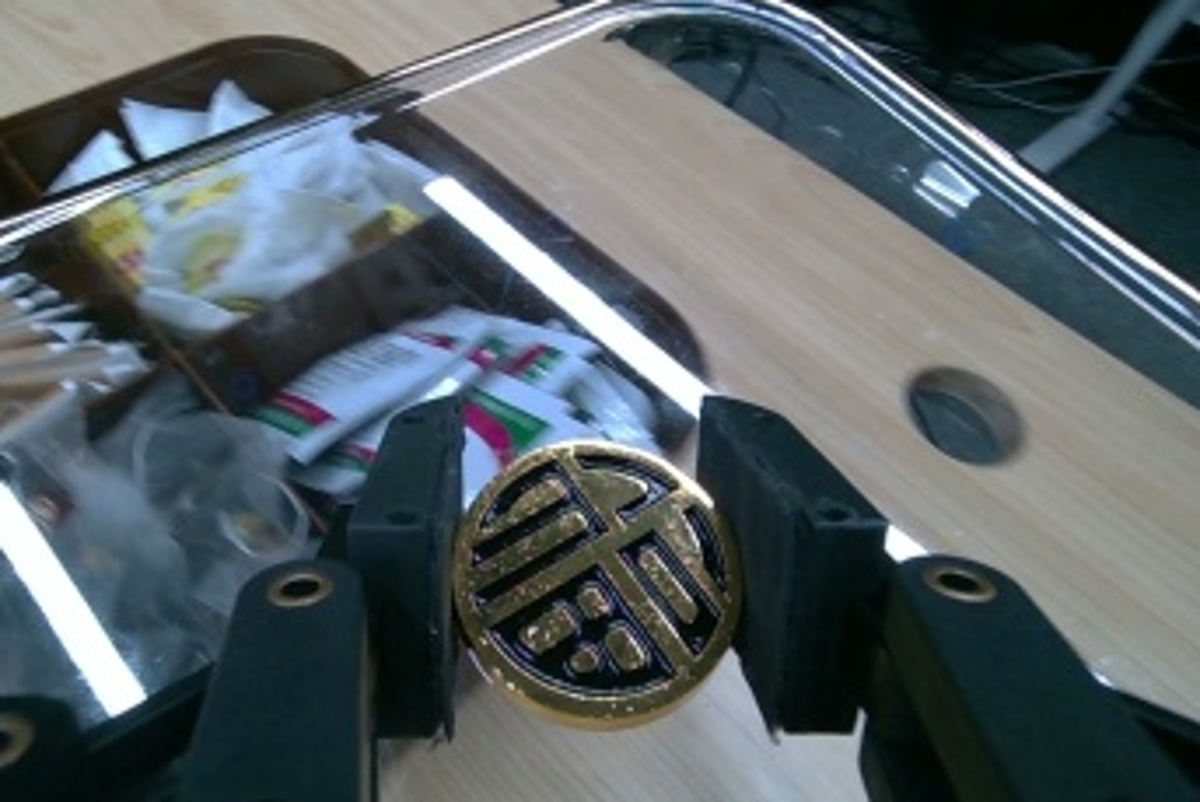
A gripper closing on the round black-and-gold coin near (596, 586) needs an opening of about 3.1 cm.
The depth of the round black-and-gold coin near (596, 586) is 8.3 cm.
